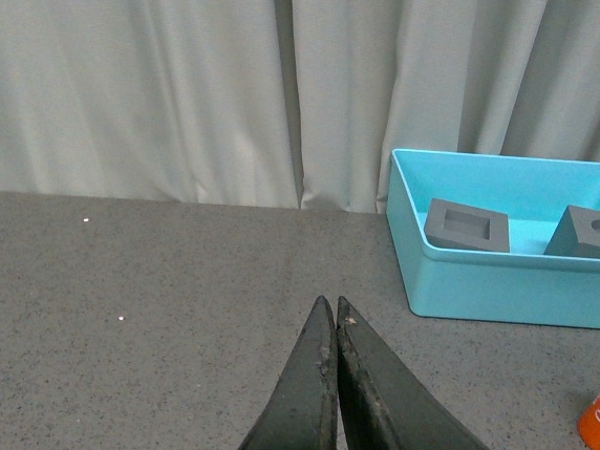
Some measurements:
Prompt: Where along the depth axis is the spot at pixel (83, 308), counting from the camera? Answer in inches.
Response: 17.8 inches

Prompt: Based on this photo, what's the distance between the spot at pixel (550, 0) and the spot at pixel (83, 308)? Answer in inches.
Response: 26.1 inches

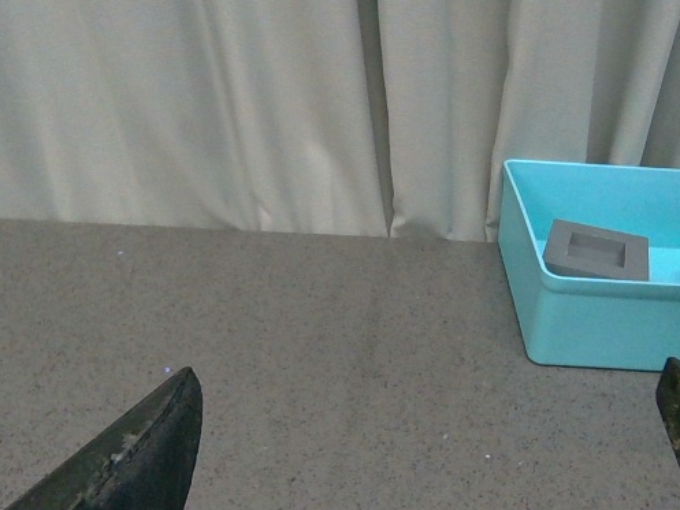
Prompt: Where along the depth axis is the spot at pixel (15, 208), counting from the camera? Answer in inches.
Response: 28.0 inches

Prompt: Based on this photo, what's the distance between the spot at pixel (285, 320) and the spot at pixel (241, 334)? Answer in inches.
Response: 1.8 inches

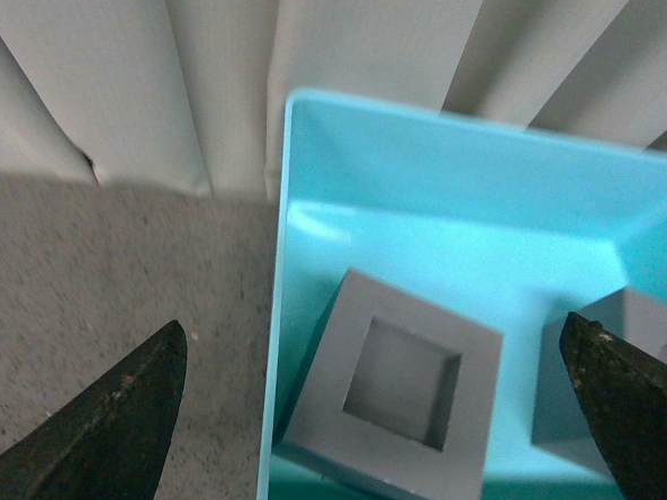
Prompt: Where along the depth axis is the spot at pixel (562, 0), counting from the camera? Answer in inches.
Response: 8.7 inches

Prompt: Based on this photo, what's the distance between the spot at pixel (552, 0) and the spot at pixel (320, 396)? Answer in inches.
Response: 8.8 inches

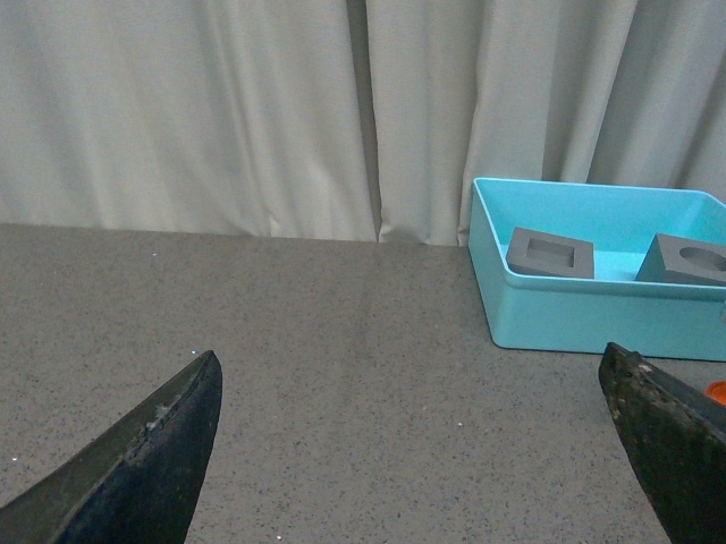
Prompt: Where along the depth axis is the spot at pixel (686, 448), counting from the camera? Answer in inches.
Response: 3.0 inches

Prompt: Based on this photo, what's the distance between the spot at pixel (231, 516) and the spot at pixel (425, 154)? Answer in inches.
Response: 18.3 inches

